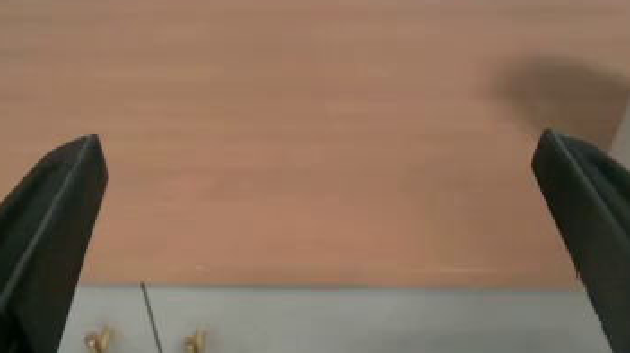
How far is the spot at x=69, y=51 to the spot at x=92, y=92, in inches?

5.0in

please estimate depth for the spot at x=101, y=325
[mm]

455mm

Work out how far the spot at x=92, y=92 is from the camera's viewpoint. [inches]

24.1in

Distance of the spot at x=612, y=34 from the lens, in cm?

72.8cm

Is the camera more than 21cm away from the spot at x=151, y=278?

yes

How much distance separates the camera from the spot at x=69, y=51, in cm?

69.9cm

